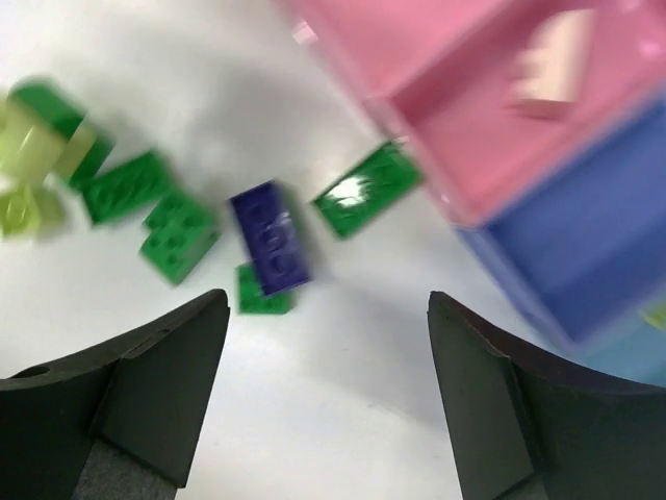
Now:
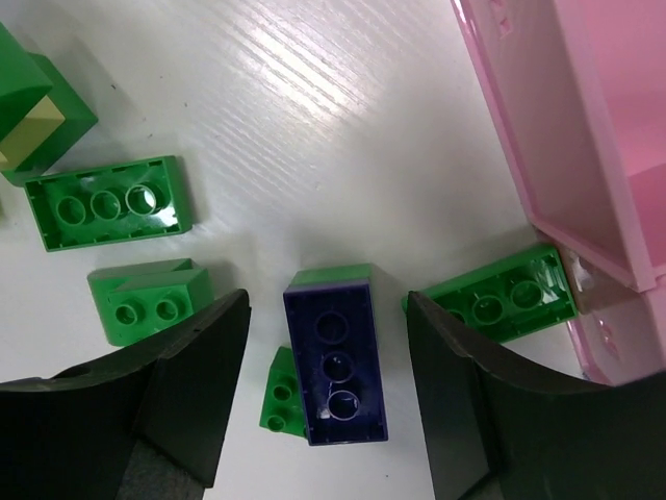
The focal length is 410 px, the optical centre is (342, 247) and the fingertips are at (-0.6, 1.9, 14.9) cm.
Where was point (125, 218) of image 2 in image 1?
[135, 195]
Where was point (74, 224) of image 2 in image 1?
[105, 206]
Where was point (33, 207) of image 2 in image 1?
[87, 204]
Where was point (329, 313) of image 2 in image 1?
[257, 204]
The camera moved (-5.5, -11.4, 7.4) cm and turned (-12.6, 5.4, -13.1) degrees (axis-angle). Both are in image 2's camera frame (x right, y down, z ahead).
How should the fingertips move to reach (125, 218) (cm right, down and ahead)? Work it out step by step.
Same point in image 1: (135, 195)
Lens distortion: small
Without the rotation = (135, 195) rotated by (12.6, -5.4, 13.1) degrees = (98, 36)
Parallax in y = 36 - 218 = -182 px
Pixels from centre = 36 - 247 = -211 px
Depth = (focal length * move down - pixels from centre * move ahead) / parallax = (410 * (-11.4) - (-211) * 7.4) / (-182) = (-4674 - (-1561.4)) / (-182) = -3112.6 / (-182) = 17.1 cm
Right of the camera = (x - centre x) * depth / focal length = (125 - 342) * 17.1 / 410 = -9.1 cm
Down from the camera = (y - centre y) * depth / focal length = (218 - 247) * 17.1 / 410 = -1.2 cm
Offset = (right, down, depth) - fingertips = (-9.1, -1.2, 17.1) - (-0.6, 1.9, 14.9) = (-8.5, -3.1, 2.2) cm
Would closing now pinch that exact spot? no
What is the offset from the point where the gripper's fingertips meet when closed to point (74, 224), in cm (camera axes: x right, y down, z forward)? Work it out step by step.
Same point in image 1: (105, 206)
Lens distortion: small
Without the rotation = (105, 206) rotated by (12.6, -5.4, 13.1) degrees = (61, 40)
Parallax in y = 40 - 224 = -184 px
Pixels from centre = 40 - 247 = -207 px
Depth = (focal length * move down - pixels from centre * move ahead) / parallax = (410 * (-11.4) - (-207) * 7.4) / (-184) = (-4674 - (-1531.8)) / (-184) = -3142.2 / (-184) = 17.1 cm
Right of the camera = (x - centre x) * depth / focal length = (74 - 342) * 17.1 / 410 = -11.2 cm
Down from the camera = (y - centre y) * depth / focal length = (224 - 247) * 17.1 / 410 = -1.0 cm
Offset = (right, down, depth) - fingertips = (-11.2, -1.0, 17.1) - (-0.6, 1.9, 14.9) = (-10.6, -2.9, 2.2) cm
Would closing now pinch that exact spot? no
